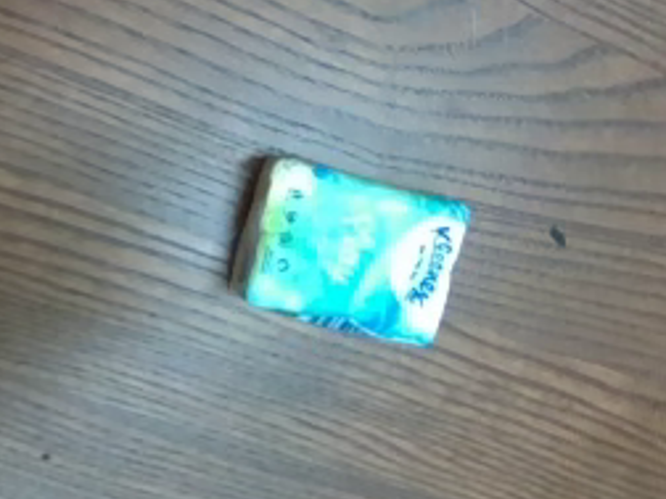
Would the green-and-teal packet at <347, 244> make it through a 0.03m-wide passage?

No

